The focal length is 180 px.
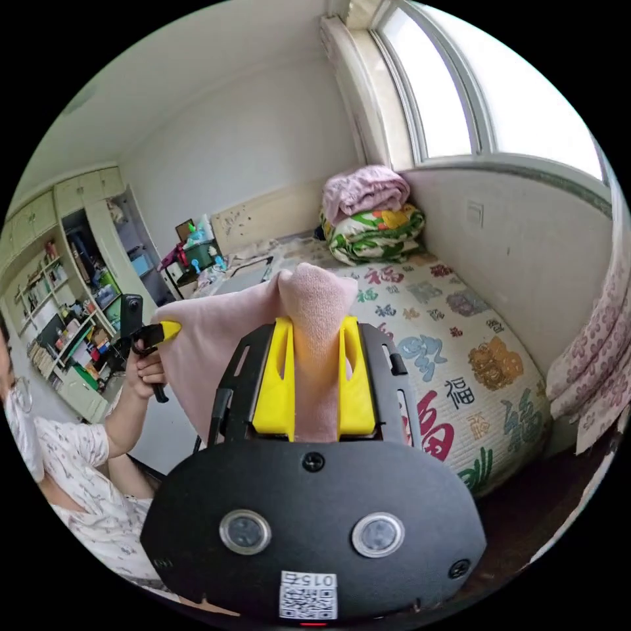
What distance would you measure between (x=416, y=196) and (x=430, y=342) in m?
1.029

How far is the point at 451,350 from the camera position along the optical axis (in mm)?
596

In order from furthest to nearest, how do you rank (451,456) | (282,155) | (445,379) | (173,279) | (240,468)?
(173,279)
(282,155)
(445,379)
(451,456)
(240,468)

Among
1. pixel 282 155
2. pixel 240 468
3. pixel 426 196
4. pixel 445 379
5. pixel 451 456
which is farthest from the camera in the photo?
pixel 282 155

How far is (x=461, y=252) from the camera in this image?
78.6 cm

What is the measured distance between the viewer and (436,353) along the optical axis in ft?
1.970

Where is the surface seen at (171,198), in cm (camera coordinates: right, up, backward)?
(-209.6, 180.1, -191.4)

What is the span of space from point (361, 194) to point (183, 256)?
2.469 m

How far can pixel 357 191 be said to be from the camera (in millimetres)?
1037

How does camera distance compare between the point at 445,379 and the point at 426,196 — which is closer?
the point at 445,379

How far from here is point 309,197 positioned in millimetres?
2069

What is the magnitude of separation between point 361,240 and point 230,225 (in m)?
2.000

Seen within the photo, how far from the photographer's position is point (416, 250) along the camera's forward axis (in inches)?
44.06

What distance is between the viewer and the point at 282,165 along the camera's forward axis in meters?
1.829

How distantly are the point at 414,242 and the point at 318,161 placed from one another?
170.5 centimetres

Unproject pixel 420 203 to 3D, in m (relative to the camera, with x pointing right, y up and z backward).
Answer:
(0.734, 0.784, -0.982)

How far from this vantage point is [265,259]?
213.0cm

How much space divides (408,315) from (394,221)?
69.2 centimetres

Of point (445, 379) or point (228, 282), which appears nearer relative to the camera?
point (445, 379)

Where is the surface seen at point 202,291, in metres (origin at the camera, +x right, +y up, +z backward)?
(-1.325, 0.334, -1.977)

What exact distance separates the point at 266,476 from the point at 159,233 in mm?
3610

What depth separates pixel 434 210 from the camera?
0.866 meters

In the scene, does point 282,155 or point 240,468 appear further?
point 282,155
